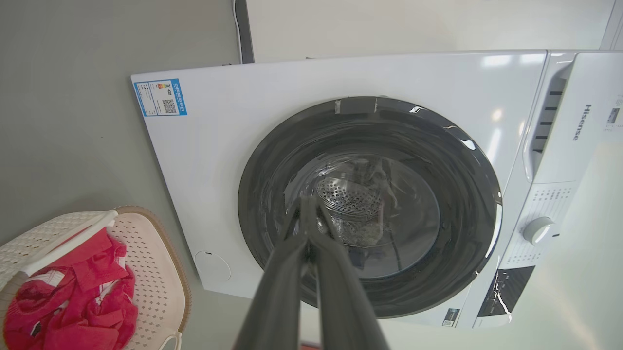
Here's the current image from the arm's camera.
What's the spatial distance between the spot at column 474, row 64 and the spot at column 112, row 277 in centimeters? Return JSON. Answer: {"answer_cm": 68.8}
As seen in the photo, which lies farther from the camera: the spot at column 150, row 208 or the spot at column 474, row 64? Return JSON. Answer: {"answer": "spot at column 150, row 208"}
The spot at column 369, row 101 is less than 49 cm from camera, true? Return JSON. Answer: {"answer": true}
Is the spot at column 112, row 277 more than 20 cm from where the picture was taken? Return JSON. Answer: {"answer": true}
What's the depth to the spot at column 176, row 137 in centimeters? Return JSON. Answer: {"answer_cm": 49.1}
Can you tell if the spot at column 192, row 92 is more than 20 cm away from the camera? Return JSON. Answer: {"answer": true}
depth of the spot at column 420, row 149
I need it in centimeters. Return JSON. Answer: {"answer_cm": 38.5}
